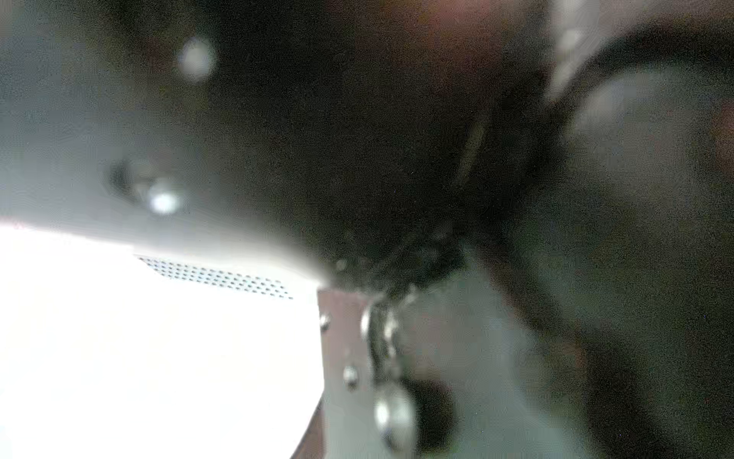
I want to know how far the spot at (304, 410) is from the camera.
(A) 48 cm (B) 33 cm (C) 22 cm (D) 15 cm
-> D
Looking at this photo, what's the depth of the spot at (512, 179)?
(A) 5 cm (B) 2 cm (C) 1 cm (D) 3 cm
-> D
Please report the distance between the lens and the spot at (417, 409).
(A) 4 cm (B) 3 cm
-> B
Find the depth of the spot at (577, 75).
-> 3 cm
How much is the distance from the spot at (417, 409) to the spot at (506, 65)?
(A) 2 cm (B) 3 cm
-> B
So how far is the spot at (665, 360) from the spot at (304, 410)?
(A) 3 cm (B) 6 cm (C) 17 cm (D) 10 cm
-> C
